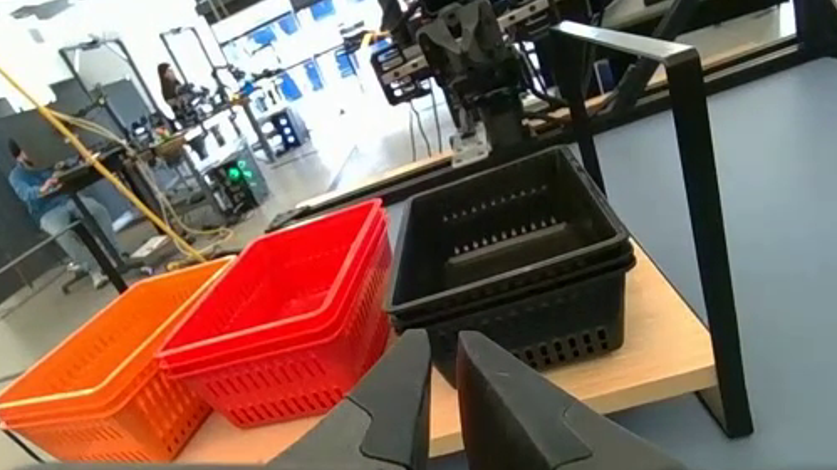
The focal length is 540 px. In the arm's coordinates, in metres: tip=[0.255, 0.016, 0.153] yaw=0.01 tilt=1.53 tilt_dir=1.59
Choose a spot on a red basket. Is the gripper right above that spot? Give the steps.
Red basket: pixel (274, 344)
Where the gripper would land: below the picture
Error right in the picture ≈ -0.097 m
Error up in the picture ≈ 0.146 m
Picture right, in the arm's axes = (cos(yaw), sin(yaw)) = (cos(0.01), sin(0.01)) = (1.000, 0.010)
Picture up, in the arm's axes = (-sin(yaw), cos(yaw)) = (-0.010, 1.000)
Move = error right * picture right + error up * picture up = -0.097 * (1.000, 0.010) + 0.146 * (-0.010, 1.000) = (-0.098, 0.145) m
Goal = tip + move = (0.255, 0.016) + (-0.098, 0.145) = (0.157, 0.161) m
Length of the move = sqrt((-0.098)^2 + 0.145^2) = 0.175 m
Lined up (within 0.02 m)? 0.175 >= 0.02, so no
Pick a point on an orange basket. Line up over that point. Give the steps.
Orange basket: pixel (94, 403)
Where the gripper would land: below the picture
Error right in the picture ≈ -0.206 m
Error up in the picture ≈ 0.149 m
Picture right, in the arm's axes = (cos(yaw), sin(yaw)) = (cos(0.01), sin(0.01)) = (1.000, 0.010)
Picture up, in the arm's axes = (-sin(yaw), cos(yaw)) = (-0.010, 1.000)
Move = error right * picture right + error up * picture up = -0.206 * (1.000, 0.010) + 0.149 * (-0.010, 1.000) = (-0.207, 0.147) m
Goal = tip + move = (0.255, 0.016) + (-0.207, 0.147) = (0.048, 0.163) m
Length of the move = sqrt((-0.207)^2 + 0.147^2) = 0.254 m
Lined up before the move (within 0.02 m)? 0.254 >= 0.02, so no
